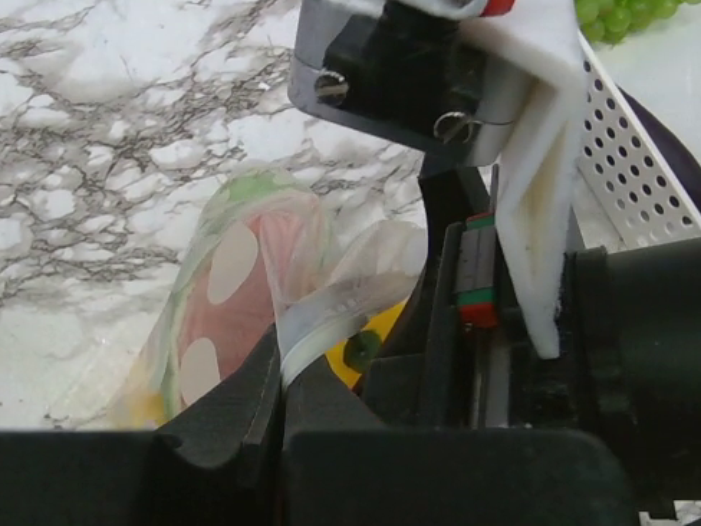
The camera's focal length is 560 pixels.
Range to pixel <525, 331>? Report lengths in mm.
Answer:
About 105 mm.
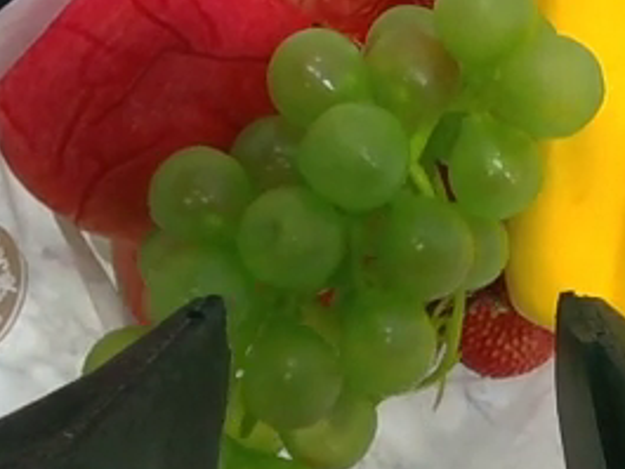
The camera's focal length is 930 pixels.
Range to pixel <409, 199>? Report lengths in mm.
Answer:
About 168 mm.
